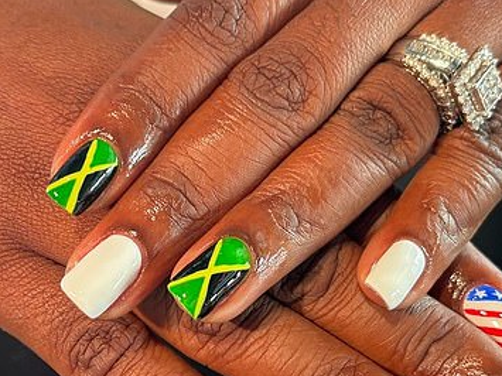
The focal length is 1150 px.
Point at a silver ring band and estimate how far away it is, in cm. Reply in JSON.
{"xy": [453, 78], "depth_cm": 21.7}
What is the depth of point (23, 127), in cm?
22.0
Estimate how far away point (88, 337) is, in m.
0.214
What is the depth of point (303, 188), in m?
0.204
